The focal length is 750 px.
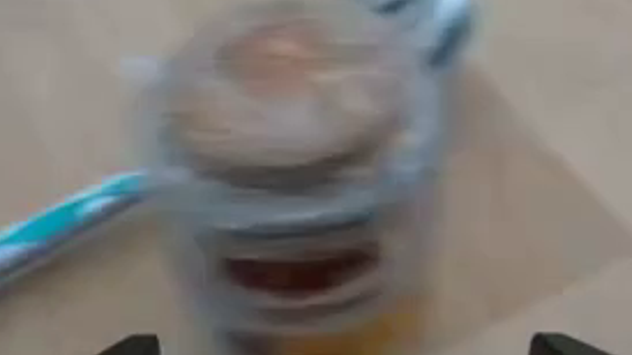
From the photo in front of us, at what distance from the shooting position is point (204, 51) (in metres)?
0.094

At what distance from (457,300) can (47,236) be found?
0.250 feet

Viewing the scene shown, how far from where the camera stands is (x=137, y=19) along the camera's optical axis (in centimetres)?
18.9

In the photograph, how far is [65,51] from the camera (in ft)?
0.598

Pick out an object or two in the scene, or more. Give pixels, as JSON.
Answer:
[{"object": "small clear jar", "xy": [291, 194]}]

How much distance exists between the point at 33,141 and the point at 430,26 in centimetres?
8.9

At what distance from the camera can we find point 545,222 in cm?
14.5

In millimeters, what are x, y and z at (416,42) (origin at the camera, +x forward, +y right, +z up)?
(153, 20, 27)

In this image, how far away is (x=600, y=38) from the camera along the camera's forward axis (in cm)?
17.8

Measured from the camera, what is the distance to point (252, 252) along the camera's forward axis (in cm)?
9.0

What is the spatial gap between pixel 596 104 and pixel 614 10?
3.3 centimetres

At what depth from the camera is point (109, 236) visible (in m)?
0.146

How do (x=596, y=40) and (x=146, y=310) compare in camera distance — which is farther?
(x=596, y=40)

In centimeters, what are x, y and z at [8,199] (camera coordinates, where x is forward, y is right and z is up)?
(15.3, -6.5, -0.5)

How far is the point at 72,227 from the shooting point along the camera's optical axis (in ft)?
0.454

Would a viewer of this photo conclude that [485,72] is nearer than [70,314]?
No

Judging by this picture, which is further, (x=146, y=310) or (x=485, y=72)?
(x=485, y=72)

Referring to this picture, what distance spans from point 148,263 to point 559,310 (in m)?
0.076
